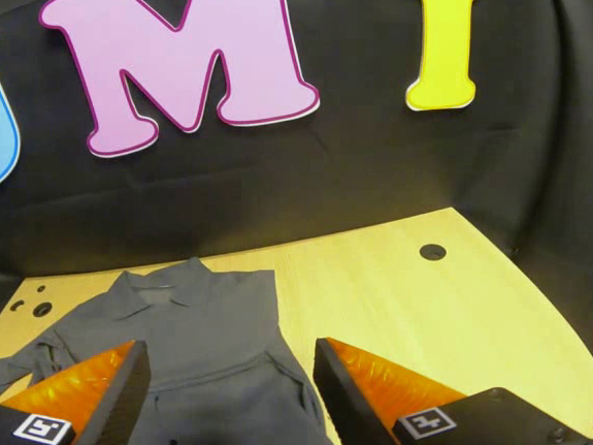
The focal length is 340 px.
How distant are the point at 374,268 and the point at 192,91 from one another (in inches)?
18.37

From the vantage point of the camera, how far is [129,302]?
56.0cm

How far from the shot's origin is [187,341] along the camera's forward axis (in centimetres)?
48.3

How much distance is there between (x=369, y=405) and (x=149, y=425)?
396 millimetres

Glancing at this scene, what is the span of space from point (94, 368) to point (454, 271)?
60.3 cm

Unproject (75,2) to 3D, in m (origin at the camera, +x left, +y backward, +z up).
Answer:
(0.266, -0.264, 0.327)

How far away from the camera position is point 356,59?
0.43 metres

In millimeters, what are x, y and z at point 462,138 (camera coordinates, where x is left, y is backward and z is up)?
(-346, -594, 181)

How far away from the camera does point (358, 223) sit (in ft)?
2.32

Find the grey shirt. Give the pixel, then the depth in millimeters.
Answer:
(225, 403), 376 millimeters

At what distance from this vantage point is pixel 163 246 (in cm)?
62.8

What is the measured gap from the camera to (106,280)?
0.63 m

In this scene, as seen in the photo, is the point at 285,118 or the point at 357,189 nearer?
the point at 285,118

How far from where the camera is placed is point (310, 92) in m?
0.45

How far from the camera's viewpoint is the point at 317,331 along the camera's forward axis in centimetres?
49.5

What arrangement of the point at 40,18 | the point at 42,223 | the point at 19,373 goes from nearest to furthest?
the point at 40,18
the point at 19,373
the point at 42,223

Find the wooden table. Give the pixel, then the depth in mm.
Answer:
(452, 310), 490 mm

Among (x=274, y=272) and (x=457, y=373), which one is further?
(x=274, y=272)

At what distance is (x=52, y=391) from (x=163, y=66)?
1.419ft
